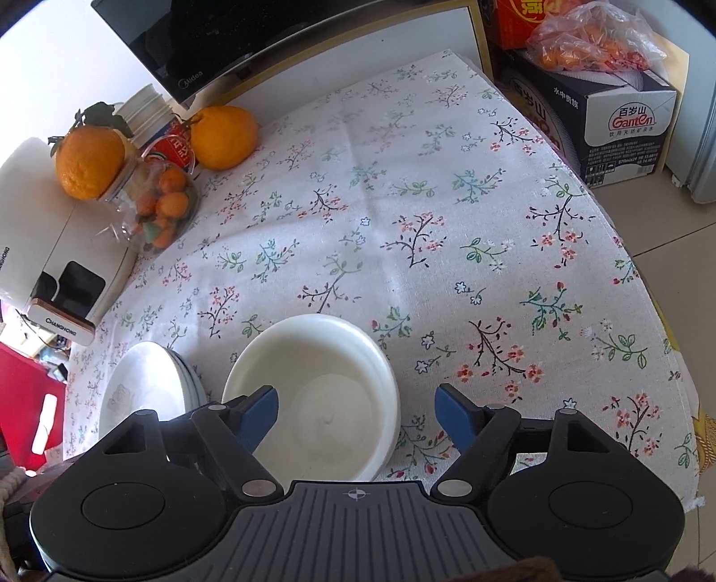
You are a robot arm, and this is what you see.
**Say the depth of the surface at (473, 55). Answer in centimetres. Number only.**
39.2

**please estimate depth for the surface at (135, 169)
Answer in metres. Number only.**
0.327

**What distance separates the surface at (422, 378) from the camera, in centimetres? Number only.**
21.1

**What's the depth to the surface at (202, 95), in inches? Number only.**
17.1

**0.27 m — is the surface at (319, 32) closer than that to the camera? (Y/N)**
N

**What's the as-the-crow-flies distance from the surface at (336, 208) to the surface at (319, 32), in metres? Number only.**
0.330

